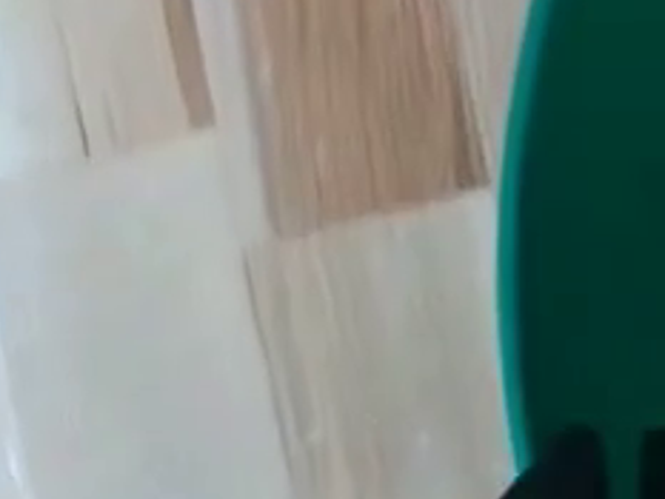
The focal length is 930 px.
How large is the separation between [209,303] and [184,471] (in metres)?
0.03

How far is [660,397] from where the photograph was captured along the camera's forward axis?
0.12 metres

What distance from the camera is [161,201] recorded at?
0.17 metres

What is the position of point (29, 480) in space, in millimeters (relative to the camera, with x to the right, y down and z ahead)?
(-51, 41, 175)

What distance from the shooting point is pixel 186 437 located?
166 millimetres

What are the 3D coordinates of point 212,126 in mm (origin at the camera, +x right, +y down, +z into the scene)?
(-19, -21, 169)

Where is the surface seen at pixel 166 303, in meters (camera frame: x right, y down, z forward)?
(-0.027, 0.010, 0.169)

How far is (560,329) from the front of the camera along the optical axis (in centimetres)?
11.7

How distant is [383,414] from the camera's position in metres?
0.15

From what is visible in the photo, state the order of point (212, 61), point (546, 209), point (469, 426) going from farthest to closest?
point (212, 61) > point (469, 426) > point (546, 209)

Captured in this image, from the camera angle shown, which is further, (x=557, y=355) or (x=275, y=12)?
(x=275, y=12)

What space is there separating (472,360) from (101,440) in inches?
2.63

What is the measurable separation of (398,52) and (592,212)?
5.4cm

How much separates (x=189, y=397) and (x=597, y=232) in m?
0.08

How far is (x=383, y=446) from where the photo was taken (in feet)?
0.51

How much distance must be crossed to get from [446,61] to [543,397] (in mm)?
65

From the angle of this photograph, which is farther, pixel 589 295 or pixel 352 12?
pixel 352 12

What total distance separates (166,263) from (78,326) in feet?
0.06

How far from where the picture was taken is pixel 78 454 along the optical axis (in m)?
0.17

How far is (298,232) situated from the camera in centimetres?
16.2

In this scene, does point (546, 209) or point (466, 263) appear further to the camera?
point (466, 263)

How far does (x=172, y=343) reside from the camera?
16.8cm

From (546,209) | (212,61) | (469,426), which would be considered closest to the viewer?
(546,209)
